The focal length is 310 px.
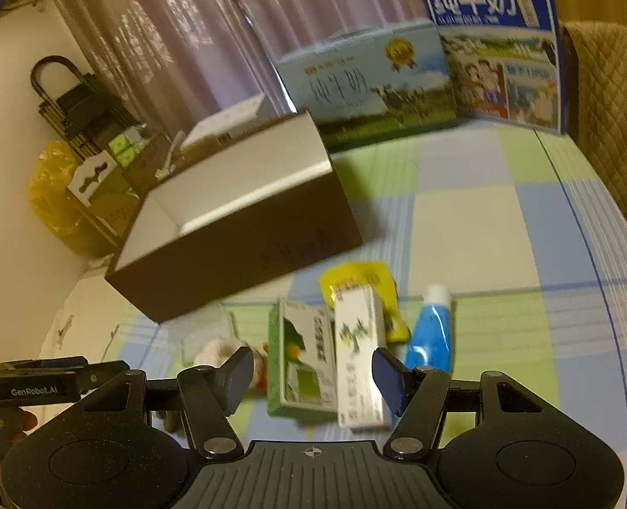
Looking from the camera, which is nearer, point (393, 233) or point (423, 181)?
point (393, 233)

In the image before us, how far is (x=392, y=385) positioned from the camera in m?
0.10

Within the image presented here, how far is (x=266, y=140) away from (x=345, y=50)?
0.679 ft

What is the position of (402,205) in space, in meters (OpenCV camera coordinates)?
(0.122, -0.069, 0.423)

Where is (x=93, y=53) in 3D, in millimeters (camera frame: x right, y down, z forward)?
(-1350, -1286, 1311)

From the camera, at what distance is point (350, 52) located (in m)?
0.43

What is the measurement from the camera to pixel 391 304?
32.1 cm

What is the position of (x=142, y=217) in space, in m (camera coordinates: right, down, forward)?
(-0.304, -0.070, 0.505)

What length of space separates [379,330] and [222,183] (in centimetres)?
42.9

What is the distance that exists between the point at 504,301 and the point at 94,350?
49.29 inches

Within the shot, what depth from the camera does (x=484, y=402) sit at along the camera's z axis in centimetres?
6.7

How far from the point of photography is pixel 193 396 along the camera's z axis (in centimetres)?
7.5

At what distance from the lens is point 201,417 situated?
6.5 centimetres

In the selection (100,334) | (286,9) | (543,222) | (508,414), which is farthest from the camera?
(286,9)

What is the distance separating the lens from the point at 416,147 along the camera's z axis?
51.0cm

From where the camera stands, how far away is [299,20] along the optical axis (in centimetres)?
114.6

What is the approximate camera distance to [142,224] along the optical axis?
503 millimetres

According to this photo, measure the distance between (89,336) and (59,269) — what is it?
615 millimetres

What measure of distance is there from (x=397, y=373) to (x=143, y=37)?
1.91m

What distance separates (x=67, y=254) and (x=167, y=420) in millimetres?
1648

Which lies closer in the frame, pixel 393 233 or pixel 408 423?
pixel 408 423

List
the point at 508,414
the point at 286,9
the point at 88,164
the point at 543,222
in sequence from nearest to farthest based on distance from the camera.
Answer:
the point at 508,414
the point at 543,222
the point at 286,9
the point at 88,164
